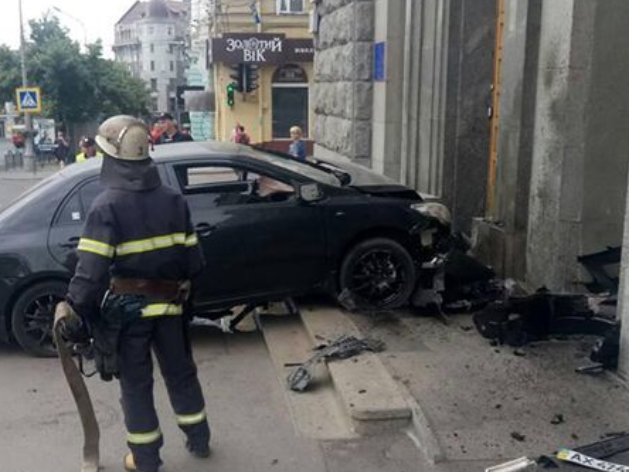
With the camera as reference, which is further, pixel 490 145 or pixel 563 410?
pixel 490 145

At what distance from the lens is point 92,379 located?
6.43 m

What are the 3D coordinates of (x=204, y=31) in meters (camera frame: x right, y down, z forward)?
(-5.54, -10.28, 40.60)

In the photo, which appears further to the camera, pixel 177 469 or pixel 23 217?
pixel 23 217

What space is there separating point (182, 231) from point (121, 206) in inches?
16.0

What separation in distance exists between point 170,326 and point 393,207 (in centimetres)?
335

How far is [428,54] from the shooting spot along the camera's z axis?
409 inches

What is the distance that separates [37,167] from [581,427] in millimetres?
38677

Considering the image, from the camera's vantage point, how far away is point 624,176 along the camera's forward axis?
690cm

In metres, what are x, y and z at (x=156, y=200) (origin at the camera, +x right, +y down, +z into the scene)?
(-0.91, -0.20, 4.63)

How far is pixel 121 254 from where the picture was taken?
4.54 metres

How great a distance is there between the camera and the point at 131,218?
452cm

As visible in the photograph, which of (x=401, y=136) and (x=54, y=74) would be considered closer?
(x=401, y=136)

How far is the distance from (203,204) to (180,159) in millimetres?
470

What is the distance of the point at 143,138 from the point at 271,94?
1124 inches

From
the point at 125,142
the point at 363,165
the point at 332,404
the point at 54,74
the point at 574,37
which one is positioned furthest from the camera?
the point at 54,74

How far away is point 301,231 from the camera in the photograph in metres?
7.23

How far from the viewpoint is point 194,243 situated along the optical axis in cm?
483

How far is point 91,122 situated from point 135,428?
4237 cm

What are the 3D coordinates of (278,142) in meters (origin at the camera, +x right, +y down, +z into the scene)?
(-1.32, -3.42, 29.41)

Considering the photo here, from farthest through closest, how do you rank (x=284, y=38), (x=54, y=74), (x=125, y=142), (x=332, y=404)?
(x=54, y=74)
(x=284, y=38)
(x=332, y=404)
(x=125, y=142)

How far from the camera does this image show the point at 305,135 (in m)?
33.3

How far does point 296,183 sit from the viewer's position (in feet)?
24.1
